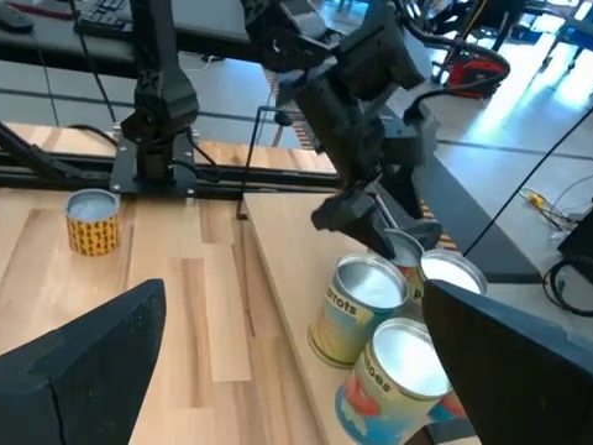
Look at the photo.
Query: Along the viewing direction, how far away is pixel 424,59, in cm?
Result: About 36.9 cm.
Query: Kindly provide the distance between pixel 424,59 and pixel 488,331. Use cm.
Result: About 34.0 cm.
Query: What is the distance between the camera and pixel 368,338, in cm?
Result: About 37.4 cm.
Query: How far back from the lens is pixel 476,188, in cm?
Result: About 274.3 cm.
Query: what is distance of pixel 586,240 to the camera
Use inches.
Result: About 87.6 in.
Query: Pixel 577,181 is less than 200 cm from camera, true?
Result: No.
